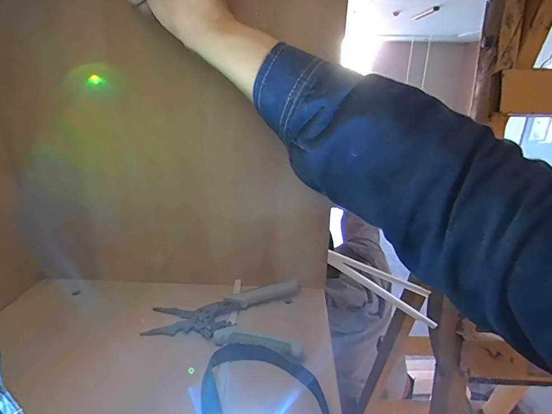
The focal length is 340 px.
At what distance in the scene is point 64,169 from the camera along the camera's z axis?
44.5cm

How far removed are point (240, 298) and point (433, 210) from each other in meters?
0.263

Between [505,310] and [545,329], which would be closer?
[545,329]

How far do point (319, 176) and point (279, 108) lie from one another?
0.230 ft

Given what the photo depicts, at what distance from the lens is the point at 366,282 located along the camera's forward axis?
511 mm

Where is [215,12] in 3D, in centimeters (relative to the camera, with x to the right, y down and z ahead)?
(-5.3, -17.1, 30.0)

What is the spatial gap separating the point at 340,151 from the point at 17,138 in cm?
39.5

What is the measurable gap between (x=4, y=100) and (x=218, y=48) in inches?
11.23

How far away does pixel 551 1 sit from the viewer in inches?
15.16

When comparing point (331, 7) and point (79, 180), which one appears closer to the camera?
point (331, 7)

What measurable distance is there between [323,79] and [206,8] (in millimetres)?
120

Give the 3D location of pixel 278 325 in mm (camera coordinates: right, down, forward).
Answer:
(3, 151, 439)

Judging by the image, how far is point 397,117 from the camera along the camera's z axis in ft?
0.878

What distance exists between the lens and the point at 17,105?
1.346ft

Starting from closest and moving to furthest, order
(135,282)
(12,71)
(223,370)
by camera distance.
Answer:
(223,370) → (12,71) → (135,282)

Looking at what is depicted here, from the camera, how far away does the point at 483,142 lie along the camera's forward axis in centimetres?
26.2

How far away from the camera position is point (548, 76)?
0.393m

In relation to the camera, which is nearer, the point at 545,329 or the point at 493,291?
the point at 545,329

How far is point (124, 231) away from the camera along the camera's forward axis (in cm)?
48.2

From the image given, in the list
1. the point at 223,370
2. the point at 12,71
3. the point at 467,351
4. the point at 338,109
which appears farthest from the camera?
the point at 467,351

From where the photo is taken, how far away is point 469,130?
266 mm

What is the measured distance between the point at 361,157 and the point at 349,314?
706mm

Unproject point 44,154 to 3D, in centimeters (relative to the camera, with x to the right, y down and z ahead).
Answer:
(-29.1, -6.7, 43.2)
